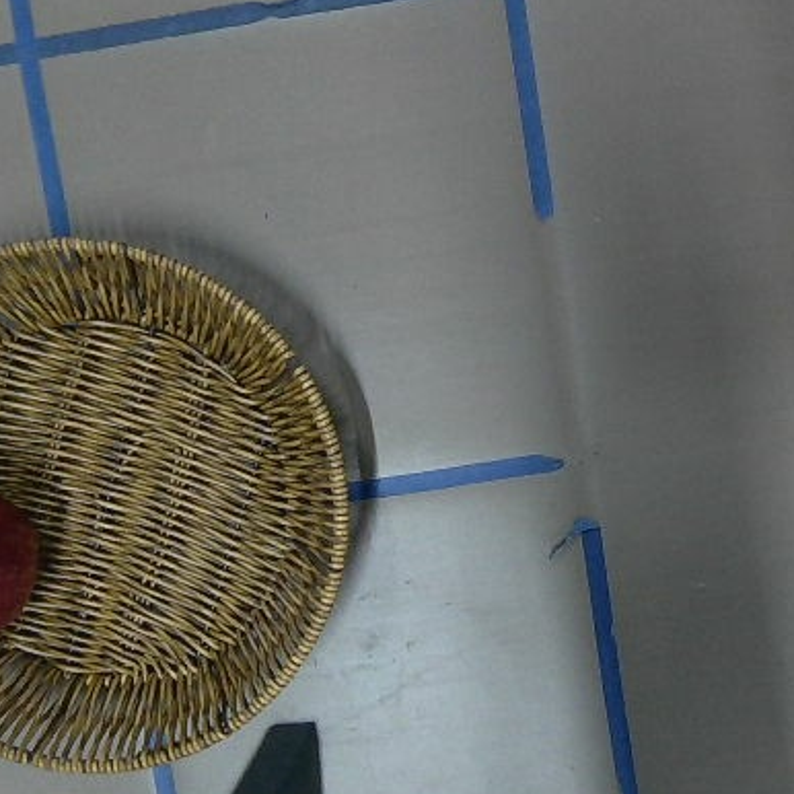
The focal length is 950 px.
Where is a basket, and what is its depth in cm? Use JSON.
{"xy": [85, 377], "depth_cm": 46.7}
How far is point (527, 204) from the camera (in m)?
0.465
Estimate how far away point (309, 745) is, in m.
0.141
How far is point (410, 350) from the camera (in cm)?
47.1
